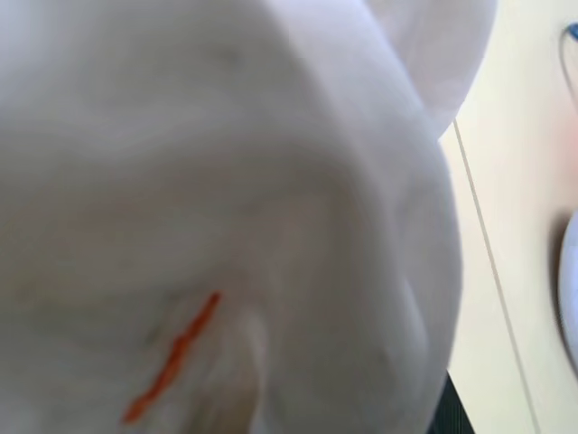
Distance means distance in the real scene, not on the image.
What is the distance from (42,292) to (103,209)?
0.029m

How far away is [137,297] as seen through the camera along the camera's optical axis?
111 mm

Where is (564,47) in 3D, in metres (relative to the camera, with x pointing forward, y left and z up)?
(0.344, -0.273, 0.166)

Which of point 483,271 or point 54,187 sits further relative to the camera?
point 483,271

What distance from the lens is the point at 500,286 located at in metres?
0.247

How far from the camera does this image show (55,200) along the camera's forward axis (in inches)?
4.23

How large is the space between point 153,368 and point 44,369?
29mm

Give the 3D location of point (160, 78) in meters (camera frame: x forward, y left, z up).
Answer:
(0.128, 0.045, 0.051)

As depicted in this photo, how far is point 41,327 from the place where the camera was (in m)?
0.100

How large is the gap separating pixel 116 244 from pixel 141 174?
0.024m

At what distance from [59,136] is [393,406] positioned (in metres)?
0.119

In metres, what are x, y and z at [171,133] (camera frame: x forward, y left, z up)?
(0.125, 0.040, 0.030)

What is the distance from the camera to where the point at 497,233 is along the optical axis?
0.827 ft

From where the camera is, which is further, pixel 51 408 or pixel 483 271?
pixel 483 271

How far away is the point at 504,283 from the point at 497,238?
0.032m

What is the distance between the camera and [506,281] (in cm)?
25.0

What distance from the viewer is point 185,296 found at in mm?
117

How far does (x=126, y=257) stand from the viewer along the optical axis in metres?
0.112

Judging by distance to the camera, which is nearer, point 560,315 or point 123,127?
point 123,127

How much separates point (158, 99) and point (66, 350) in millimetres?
86

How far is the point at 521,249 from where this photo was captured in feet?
0.867
